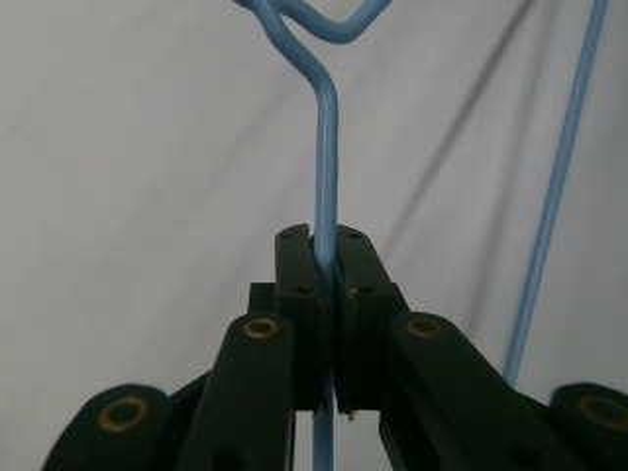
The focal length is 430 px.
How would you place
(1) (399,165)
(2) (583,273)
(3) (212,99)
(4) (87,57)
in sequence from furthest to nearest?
(4) (87,57), (3) (212,99), (1) (399,165), (2) (583,273)

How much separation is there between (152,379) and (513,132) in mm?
173

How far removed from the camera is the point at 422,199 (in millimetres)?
169

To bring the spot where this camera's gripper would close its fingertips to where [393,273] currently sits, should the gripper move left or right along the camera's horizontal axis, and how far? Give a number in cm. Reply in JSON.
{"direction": "right", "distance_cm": 3.0}

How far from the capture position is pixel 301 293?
2.68 inches

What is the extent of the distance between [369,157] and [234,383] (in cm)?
13.8

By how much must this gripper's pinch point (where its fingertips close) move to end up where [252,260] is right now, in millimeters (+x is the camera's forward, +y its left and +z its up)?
(62, 25, -4)

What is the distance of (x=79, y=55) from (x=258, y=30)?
0.337 feet

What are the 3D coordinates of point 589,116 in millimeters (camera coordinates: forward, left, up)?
(166, -101, 44)

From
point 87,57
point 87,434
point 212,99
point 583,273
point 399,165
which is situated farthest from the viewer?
point 87,57

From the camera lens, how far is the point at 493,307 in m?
0.156

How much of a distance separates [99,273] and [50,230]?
38 millimetres

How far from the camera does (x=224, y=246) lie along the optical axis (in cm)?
17.8

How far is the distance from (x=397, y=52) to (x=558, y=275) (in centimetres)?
11.0

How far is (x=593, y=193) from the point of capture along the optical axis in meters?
0.160

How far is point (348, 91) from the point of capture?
0.186 m

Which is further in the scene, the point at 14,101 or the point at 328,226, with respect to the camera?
the point at 14,101

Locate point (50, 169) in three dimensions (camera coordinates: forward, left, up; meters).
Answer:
(0.205, 0.135, 0.034)

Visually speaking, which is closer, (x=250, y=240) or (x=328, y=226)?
(x=328, y=226)

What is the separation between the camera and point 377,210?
0.171 meters

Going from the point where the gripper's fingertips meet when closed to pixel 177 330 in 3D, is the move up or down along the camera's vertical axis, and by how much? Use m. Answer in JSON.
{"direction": "down", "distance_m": 0.033}

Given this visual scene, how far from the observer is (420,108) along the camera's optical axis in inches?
7.03

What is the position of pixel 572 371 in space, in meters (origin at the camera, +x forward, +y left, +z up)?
(0.147, -0.084, -0.045)

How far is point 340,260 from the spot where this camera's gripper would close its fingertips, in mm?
33

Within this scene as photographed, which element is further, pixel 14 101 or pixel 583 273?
pixel 14 101

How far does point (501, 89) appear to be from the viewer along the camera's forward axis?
175 mm

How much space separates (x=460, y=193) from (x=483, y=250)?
0.023 m
